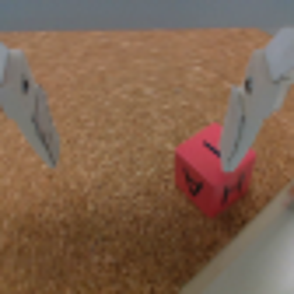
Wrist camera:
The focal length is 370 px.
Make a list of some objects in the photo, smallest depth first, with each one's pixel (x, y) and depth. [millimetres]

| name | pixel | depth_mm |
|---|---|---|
| red letter cube | [201, 176] | 205 |
| white tray | [260, 260] | 273 |

